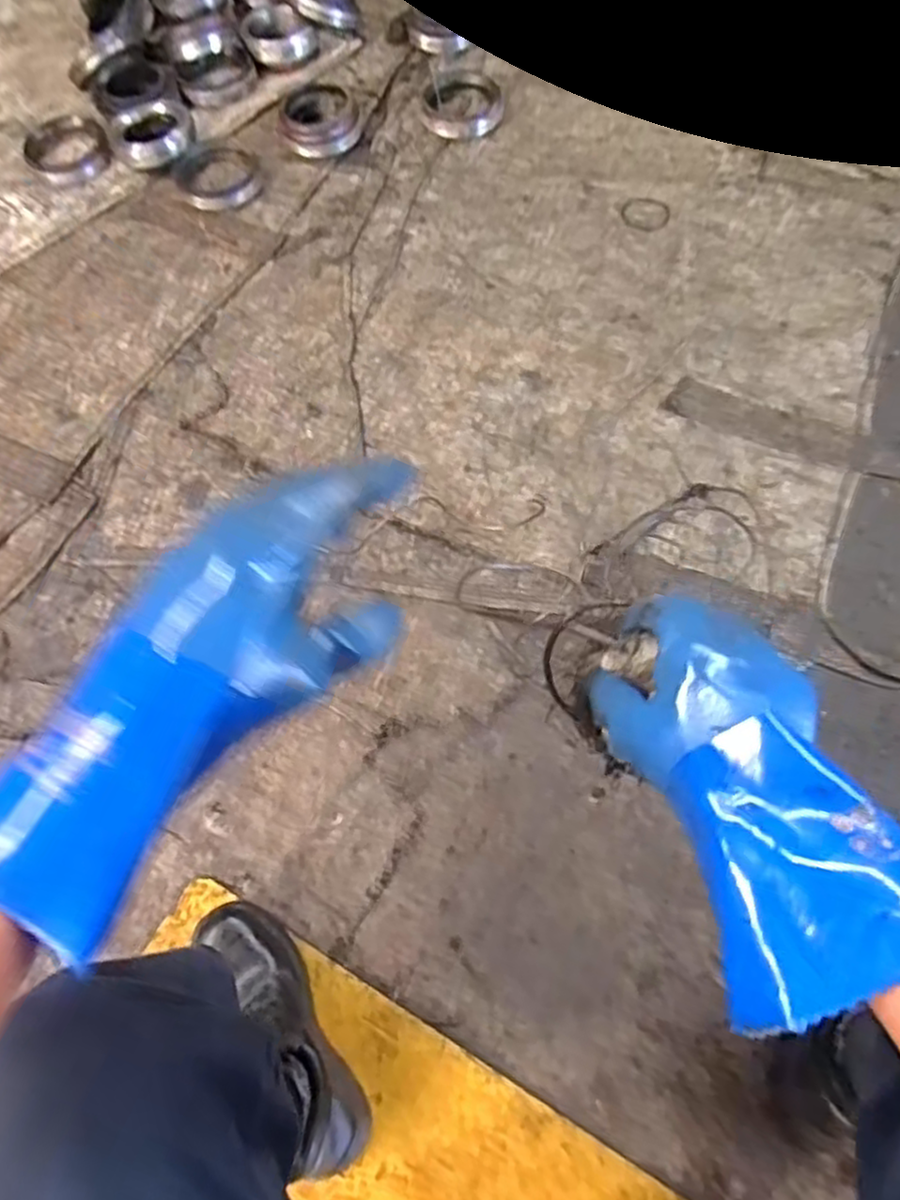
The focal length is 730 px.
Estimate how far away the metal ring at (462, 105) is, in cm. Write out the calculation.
Edge pixels: (421, 105), (504, 105)
True size ≈ 15.7 cm
Apparent size = 504 - 421 = 83 px
Depth = focal length × true size / apparent size = 730 × 15.7 / 83 = 138.1 cm
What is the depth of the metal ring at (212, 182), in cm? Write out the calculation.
Edge pixels: (173, 177), (262, 177)
True size ≈ 15.9 cm
Apparent size = 262 - 173 = 89 px
Depth = focal length × true size / apparent size = 730 × 15.9 / 89 = 130.4 cm
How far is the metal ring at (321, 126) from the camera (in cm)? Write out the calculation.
Edge pixels: (278, 121), (363, 121)
True size ≈ 15.6 cm
Apparent size = 363 - 278 = 85 px
Depth = focal length × true size / apparent size = 730 × 15.6 / 85 = 134.0 cm
